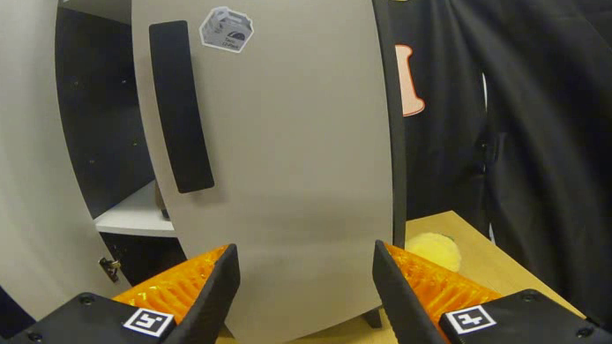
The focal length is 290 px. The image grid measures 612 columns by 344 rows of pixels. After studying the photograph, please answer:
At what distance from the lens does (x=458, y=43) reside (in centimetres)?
89.6

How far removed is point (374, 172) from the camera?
31.5 cm

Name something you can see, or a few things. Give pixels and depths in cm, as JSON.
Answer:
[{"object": "long dark handle", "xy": [180, 107], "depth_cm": 21.3}, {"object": "shelves", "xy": [137, 216], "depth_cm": 42.4}]

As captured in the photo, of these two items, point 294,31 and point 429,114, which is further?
point 429,114

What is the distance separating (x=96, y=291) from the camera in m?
0.336

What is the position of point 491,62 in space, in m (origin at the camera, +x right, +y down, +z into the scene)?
(0.691, -0.426, 0.793)

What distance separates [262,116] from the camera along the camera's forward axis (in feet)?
0.852

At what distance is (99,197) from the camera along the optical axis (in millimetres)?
422

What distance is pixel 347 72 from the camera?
0.270 meters

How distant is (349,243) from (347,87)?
20.8 cm

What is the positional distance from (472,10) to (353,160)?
1.032m

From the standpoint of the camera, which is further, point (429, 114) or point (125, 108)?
point (429, 114)

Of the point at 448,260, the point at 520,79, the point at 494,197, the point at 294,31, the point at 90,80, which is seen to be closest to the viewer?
the point at 294,31

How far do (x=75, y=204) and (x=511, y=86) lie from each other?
122.8 centimetres

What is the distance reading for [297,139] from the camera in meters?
0.278

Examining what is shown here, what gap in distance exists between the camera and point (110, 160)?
47.4 centimetres

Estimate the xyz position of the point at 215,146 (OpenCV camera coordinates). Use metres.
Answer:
(-0.085, -0.025, 0.255)

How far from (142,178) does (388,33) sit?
2.026ft
